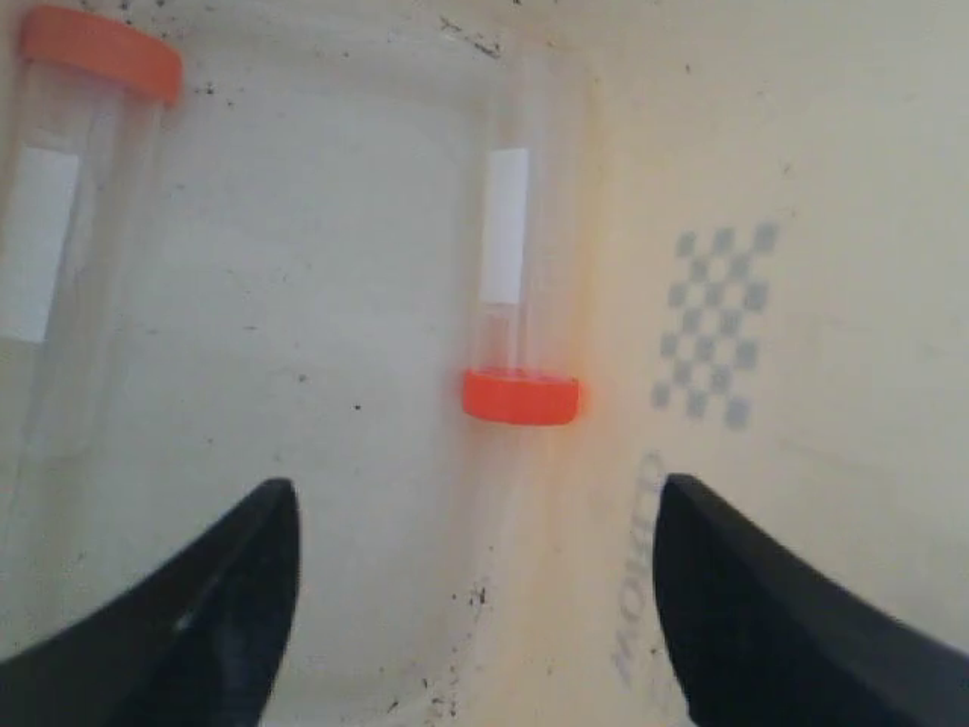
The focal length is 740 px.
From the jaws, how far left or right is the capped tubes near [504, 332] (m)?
Right 0.009 metres
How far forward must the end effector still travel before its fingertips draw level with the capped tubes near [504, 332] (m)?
0.109 metres
